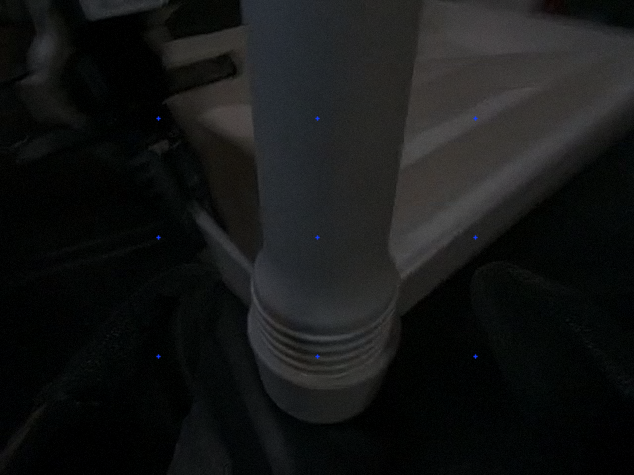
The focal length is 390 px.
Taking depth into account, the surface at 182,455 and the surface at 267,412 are 4 centimetres apart.
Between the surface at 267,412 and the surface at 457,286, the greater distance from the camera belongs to the surface at 457,286.
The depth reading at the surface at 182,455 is 16 centimetres.
